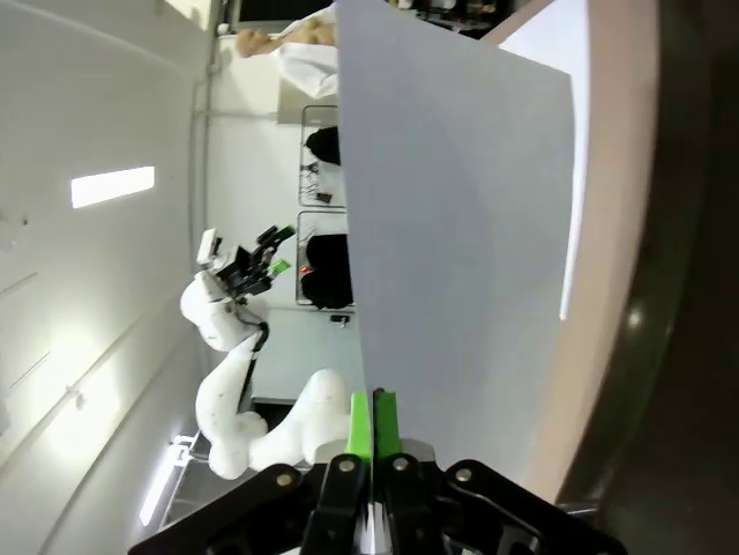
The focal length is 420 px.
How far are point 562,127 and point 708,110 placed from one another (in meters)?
0.093

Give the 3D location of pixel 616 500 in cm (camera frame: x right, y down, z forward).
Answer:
(16.0, 13.7, 21.5)

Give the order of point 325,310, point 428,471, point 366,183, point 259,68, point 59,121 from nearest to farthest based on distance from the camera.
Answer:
point 428,471, point 366,183, point 59,121, point 259,68, point 325,310

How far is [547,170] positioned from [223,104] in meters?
4.715

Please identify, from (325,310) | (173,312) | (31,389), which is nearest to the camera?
(31,389)

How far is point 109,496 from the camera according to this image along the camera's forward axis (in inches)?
87.58

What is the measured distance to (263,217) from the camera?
4.490m

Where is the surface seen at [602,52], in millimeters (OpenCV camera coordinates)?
(177, -182, 249)

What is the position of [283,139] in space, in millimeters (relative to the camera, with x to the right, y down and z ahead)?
(-950, -1619, 4242)

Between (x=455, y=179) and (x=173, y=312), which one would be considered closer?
(x=455, y=179)

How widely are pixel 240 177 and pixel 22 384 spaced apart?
330.7cm

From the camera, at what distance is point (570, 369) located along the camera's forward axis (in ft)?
1.014

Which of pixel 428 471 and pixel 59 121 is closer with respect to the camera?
pixel 428 471

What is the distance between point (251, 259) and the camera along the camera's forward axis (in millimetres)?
806

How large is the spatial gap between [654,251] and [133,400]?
3382 millimetres

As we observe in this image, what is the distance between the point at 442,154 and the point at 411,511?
115mm

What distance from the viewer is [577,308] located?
1.004 feet

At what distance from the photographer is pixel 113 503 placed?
2.265m

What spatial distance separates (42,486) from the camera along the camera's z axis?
1.518 metres

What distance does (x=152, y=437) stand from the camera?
121.02 inches

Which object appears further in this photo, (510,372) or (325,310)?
(325,310)

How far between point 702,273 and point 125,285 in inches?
128.23

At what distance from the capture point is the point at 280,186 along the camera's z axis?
4.395 m
